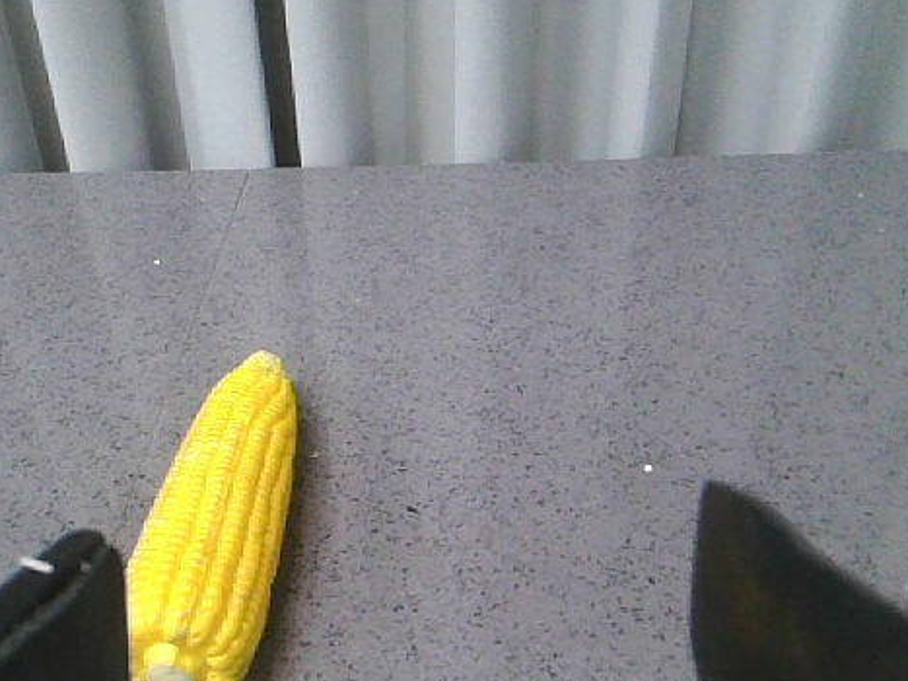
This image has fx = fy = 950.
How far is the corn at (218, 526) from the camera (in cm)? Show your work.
True span ~ 4.9 cm
Edges: (150, 512), (281, 540)
Span in pixels = sqrt((281 - 150)**2 + (540 - 512)**2) = 134 px
Depth = focal length * true span / span in pixels = 950 * 4.9 / 134 = 34.7 cm
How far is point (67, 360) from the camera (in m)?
0.51
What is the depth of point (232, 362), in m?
0.51
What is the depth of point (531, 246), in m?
0.60
